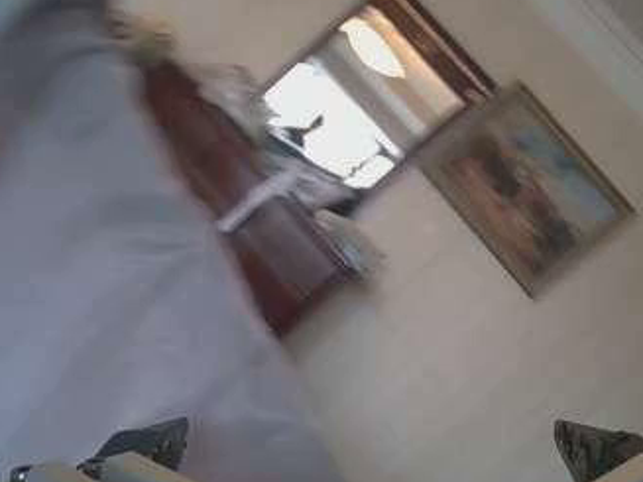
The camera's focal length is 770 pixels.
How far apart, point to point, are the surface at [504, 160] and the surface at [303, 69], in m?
1.03 m
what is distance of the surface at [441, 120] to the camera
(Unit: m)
3.57 m
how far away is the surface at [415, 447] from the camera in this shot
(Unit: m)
3.55 m
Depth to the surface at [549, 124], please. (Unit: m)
3.56 m
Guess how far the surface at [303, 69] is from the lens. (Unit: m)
3.64 m
